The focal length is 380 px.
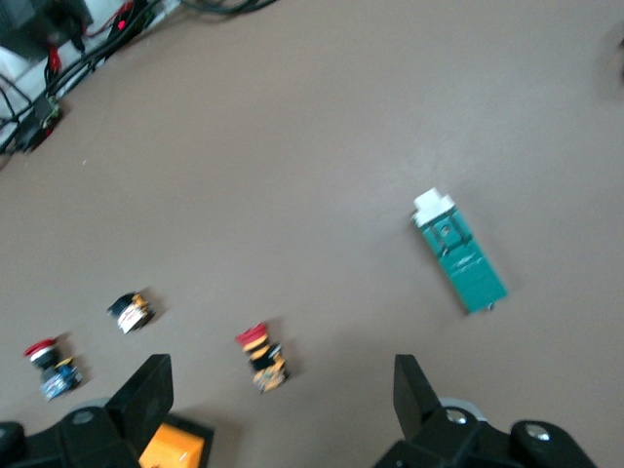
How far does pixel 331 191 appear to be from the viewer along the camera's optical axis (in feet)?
1.497

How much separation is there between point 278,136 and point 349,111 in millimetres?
93

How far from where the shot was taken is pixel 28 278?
0.558m

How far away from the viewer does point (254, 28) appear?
1.577ft

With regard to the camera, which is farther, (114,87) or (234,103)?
(114,87)

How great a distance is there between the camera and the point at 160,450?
1.429 feet

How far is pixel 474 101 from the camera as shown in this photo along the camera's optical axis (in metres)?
0.421

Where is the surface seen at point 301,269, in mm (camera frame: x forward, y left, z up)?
(464, 16, -38)

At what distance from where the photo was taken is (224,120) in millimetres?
489

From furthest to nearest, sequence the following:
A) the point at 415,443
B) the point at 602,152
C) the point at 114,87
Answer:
the point at 114,87
the point at 602,152
the point at 415,443

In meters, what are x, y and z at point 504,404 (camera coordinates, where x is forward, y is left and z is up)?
(0.411, -0.208, -0.182)

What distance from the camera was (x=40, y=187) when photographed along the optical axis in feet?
1.824

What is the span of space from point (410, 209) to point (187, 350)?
1.111 feet

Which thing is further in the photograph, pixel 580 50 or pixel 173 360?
pixel 173 360

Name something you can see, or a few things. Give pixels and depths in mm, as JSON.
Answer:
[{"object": "red-capped push button", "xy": [260, 354], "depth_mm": 449}]

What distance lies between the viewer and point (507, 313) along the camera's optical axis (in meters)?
0.411

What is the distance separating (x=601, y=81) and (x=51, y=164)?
27.92 inches

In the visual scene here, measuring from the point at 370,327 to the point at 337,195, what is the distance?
0.528 ft
